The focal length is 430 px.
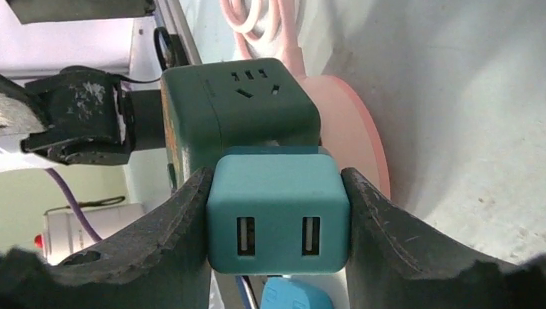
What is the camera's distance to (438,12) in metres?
0.17

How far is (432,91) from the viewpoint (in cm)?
17.8

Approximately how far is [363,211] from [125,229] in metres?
0.06

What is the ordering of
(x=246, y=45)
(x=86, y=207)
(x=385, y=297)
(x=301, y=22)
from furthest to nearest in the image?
1. (x=86, y=207)
2. (x=246, y=45)
3. (x=301, y=22)
4. (x=385, y=297)

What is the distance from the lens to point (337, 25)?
0.748 ft

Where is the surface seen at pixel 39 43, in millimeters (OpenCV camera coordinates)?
(-377, -179, 688)

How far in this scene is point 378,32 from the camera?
201mm

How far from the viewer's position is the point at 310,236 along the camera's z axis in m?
0.11

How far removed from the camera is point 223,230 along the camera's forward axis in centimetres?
11.4

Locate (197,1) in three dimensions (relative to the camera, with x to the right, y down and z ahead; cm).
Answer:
(-7.5, -15.3, 42.3)

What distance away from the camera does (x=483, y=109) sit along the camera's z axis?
0.16 meters

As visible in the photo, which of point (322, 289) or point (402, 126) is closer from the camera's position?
point (402, 126)

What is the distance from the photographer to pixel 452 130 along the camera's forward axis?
6.75 inches

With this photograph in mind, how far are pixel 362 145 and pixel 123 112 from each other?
0.950 ft

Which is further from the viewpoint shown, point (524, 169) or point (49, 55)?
point (49, 55)

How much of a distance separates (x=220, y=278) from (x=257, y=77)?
309mm

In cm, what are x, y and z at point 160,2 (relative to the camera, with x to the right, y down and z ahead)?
(-14.2, -19.3, 53.5)

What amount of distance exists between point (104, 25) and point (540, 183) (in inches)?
27.86

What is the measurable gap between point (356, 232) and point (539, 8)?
0.314 feet

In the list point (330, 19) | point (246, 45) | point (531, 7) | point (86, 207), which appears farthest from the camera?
point (86, 207)

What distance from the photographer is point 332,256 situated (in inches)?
4.55

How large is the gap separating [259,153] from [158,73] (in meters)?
0.47

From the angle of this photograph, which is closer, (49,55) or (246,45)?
(246,45)
